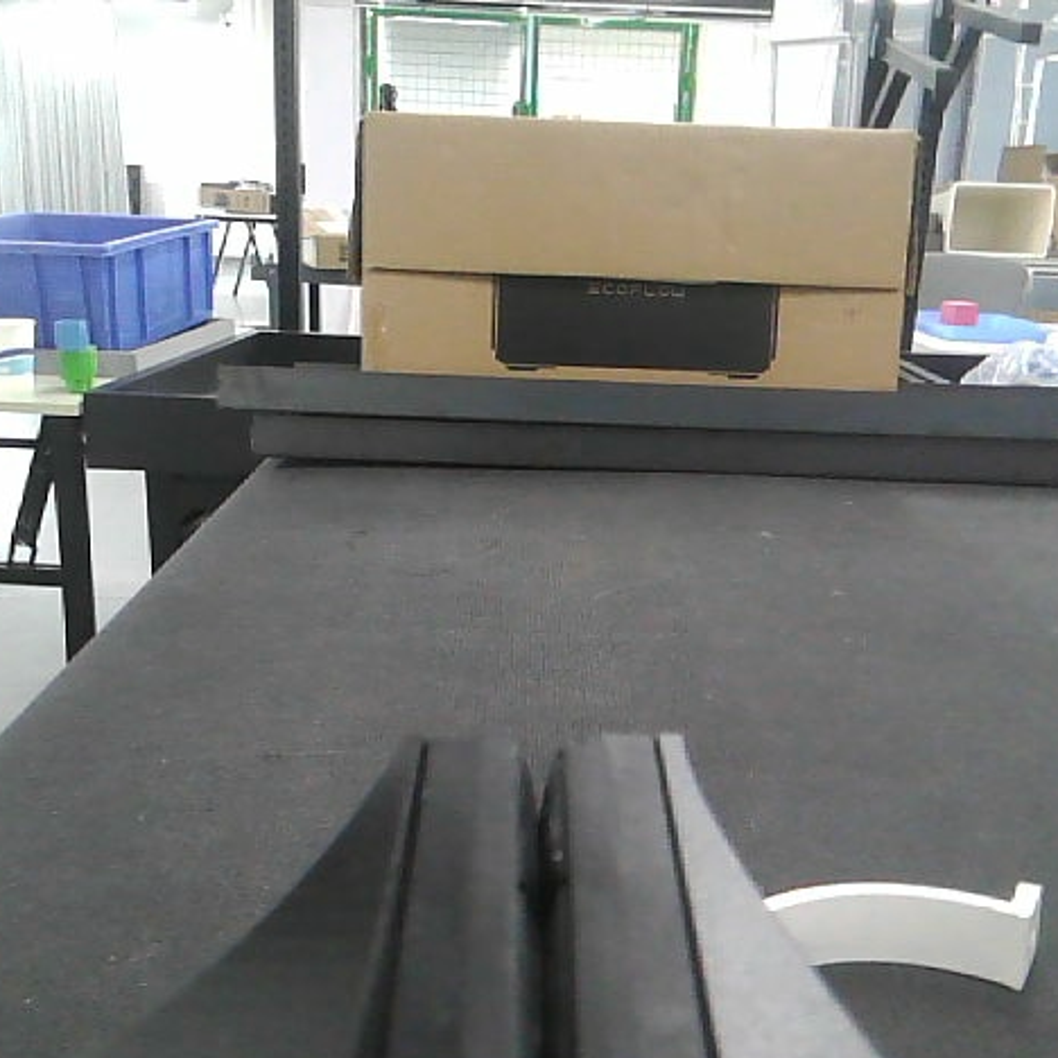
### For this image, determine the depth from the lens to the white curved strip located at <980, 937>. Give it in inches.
Roughly 14.0 in.

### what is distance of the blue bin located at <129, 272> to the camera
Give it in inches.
Roughly 59.5 in.

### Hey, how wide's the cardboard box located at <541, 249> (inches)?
Roughly 8.1 in.

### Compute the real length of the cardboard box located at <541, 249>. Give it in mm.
Roughly 455 mm.

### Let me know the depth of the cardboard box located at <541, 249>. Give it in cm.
Roughly 92.8 cm.

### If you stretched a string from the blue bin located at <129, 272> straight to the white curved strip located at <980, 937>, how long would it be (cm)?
Roughly 140.6 cm.

